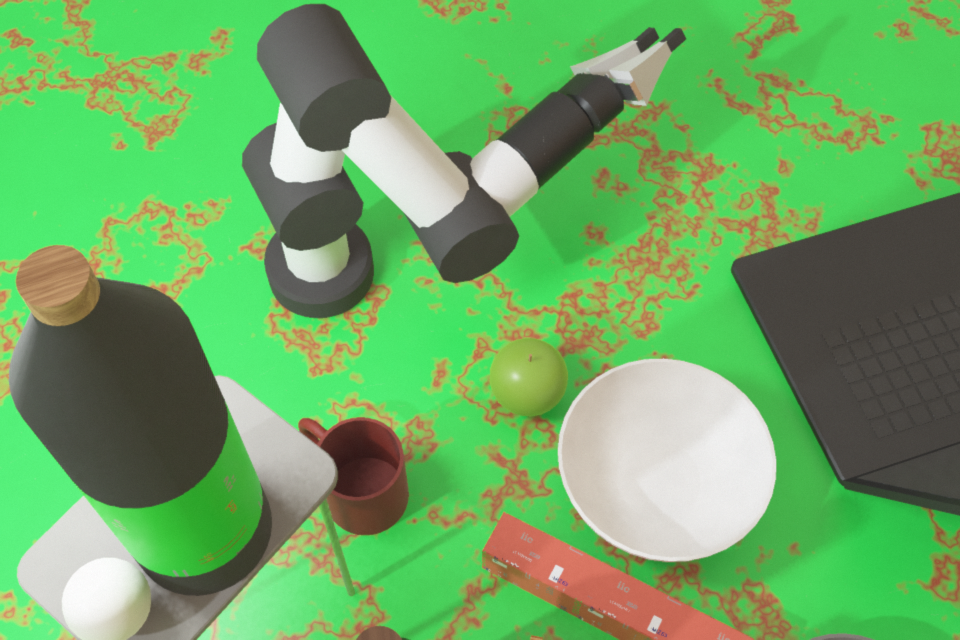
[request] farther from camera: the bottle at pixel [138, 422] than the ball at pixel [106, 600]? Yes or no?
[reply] No.
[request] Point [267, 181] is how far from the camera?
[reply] Roughly 1.003m from the viewpoint.
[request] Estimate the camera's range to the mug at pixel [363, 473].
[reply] Looks like 1.058m.
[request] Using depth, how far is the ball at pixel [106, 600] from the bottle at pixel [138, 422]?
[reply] They're about 0.201m apart.
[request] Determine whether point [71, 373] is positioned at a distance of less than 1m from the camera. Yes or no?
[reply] Yes.
